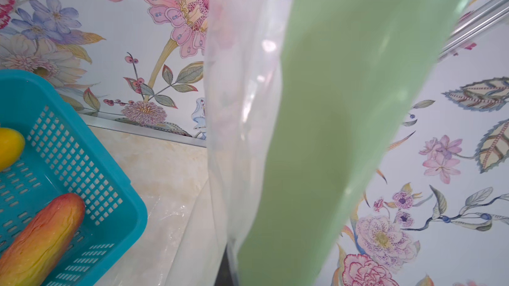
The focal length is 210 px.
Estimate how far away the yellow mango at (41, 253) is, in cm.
23.6
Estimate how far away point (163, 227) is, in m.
0.396
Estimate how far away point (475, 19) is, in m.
0.437
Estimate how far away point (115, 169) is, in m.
0.292
